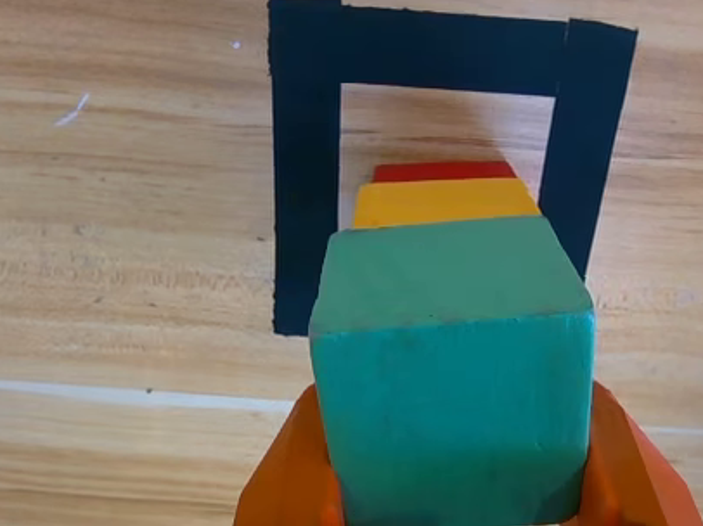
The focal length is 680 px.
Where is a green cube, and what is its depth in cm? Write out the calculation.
Pixel: (454, 379)
Edges: (316, 387), (593, 365)
Size in the image = √((593 - 316)² + (387 - 365)²) = 278 px
True size ≈ 4.0 cm
Distance = focal length · true size / size in the image = 680 · 4.0 / 278 = 9.8 cm
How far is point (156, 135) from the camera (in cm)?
20.3
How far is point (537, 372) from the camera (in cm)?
10.0
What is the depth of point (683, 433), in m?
0.253
